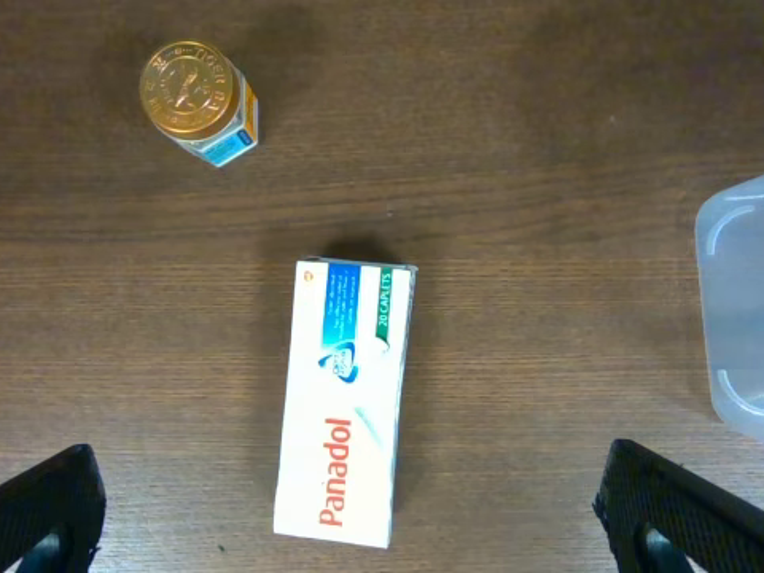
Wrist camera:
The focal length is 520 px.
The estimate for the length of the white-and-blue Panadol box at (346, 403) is 12.0 cm.
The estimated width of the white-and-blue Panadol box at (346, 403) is 4.8 cm.
